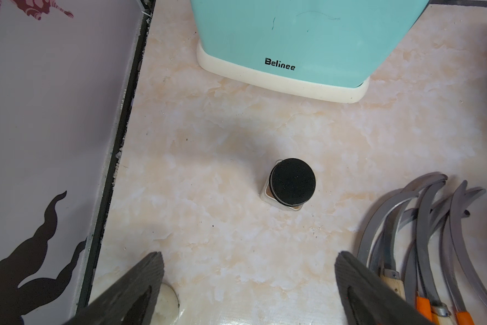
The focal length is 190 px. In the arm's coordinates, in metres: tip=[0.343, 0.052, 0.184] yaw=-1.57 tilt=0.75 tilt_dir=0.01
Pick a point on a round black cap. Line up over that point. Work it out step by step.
Round black cap: pixel (293, 181)
Spot straight below the gripper: (248, 233)
Gap right in the image ≈ 0.042 m
Gap up in the image ≈ 0.050 m
Image right, in the arm's axes = (cos(yaw), sin(yaw)) = (cos(-1.57), sin(-1.57)) = (0.001, -1.000)
Image up, in the arm's axes = (-sin(yaw), cos(yaw)) = (1.000, 0.001)
Move = gap right × image right + gap up × image up = 0.042 × (0.001, -1.000) + 0.050 × (1.000, 0.001) = (0.050, -0.042) m
Target = tip + move = (0.343, 0.052) + (0.050, -0.042) = (0.393, 0.010) m
Length of the move = √(0.050² + (-0.042)²) = 0.065 m
Already lined up (within 0.02 m)? 0.065 ≥ 0.02, so no
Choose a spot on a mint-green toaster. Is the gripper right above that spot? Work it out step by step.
Mint-green toaster: pixel (309, 49)
Spot straight below the gripper: (248, 233)
Gap right in the image ≈ 0.076 m
Gap up in the image ≈ 0.200 m
Image right, in the arm's axes = (cos(yaw), sin(yaw)) = (cos(-1.57), sin(-1.57)) = (0.001, -1.000)
Image up, in the arm's axes = (-sin(yaw), cos(yaw)) = (1.000, 0.001)
Move = gap right × image right + gap up × image up = 0.076 × (0.001, -1.000) + 0.200 × (1.000, 0.001) = (0.200, -0.076) m
Target = tip + move = (0.343, 0.052) + (0.200, -0.076) = (0.543, -0.024) m
Length of the move = √(0.200² + (-0.076)²) = 0.214 m
Lined up (within 0.02 m)? 0.214 ≥ 0.02, so no
